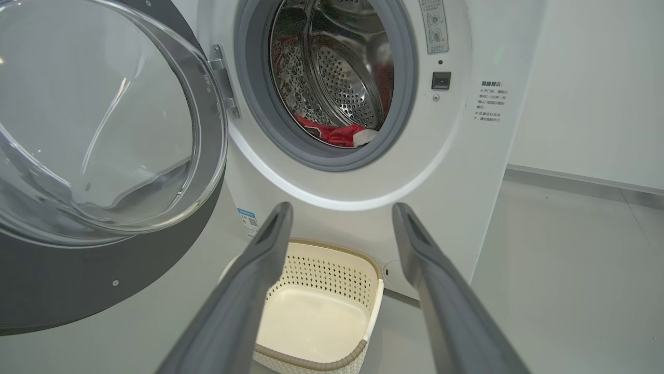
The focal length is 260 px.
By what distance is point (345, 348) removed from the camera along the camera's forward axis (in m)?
0.496

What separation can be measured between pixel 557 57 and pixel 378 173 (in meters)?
0.657

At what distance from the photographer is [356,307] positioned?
564 millimetres

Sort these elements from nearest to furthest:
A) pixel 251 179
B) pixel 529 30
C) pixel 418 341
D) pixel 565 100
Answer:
pixel 529 30, pixel 418 341, pixel 251 179, pixel 565 100

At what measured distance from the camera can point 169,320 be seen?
0.575 metres

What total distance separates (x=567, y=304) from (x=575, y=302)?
1.9 cm

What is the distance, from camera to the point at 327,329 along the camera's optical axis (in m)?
0.533

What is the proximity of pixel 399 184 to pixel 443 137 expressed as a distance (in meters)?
0.100

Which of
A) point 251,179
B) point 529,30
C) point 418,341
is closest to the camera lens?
point 529,30

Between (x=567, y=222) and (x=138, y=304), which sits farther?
(x=567, y=222)

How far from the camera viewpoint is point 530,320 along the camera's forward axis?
0.512 meters

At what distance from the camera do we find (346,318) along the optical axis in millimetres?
549

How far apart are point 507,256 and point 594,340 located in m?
0.237

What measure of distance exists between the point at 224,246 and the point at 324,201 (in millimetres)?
426

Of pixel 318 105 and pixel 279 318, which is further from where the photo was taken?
pixel 318 105

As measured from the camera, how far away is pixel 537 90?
2.341 ft

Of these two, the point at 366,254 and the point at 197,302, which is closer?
the point at 366,254

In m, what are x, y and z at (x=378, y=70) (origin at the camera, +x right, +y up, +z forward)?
(0.127, 0.353, 0.685)

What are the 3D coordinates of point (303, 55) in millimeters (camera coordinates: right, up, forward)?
(-81, 421, 733)

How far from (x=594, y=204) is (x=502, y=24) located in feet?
2.877

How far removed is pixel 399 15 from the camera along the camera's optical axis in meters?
0.301

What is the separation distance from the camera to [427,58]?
12.36 inches

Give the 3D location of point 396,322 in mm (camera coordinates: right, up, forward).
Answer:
(137, -254, 537)
